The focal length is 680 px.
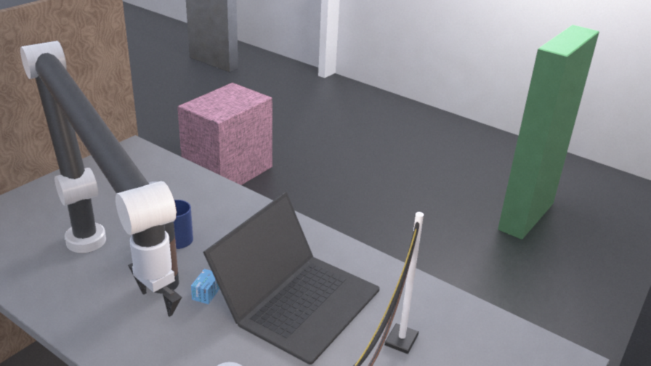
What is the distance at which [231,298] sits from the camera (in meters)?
1.606

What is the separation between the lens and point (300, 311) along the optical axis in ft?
5.430

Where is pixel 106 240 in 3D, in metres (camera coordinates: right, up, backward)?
(-0.610, -0.159, -1.884)

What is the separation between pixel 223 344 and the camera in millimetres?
1570

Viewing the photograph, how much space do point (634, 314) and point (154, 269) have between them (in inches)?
80.40

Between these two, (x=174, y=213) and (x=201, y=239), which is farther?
(x=201, y=239)

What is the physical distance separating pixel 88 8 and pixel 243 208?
77.4 cm

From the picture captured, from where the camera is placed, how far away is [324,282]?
175.1 cm

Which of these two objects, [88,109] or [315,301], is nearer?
[88,109]

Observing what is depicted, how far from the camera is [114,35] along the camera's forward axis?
217.9 cm

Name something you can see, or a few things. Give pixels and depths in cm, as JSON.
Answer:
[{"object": "laptop", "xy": [285, 284], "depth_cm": 174.1}, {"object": "box", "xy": [204, 287], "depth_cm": 166.2}]

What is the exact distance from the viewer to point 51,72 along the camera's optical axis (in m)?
1.586

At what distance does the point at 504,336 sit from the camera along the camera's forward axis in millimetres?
1633

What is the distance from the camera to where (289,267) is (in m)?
1.768

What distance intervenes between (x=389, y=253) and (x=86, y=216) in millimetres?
1427

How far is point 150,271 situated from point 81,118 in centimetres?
38.6

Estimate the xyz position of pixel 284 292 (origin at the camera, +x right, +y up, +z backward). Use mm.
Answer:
(-104, -277, -1713)

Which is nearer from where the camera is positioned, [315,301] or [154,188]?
[154,188]
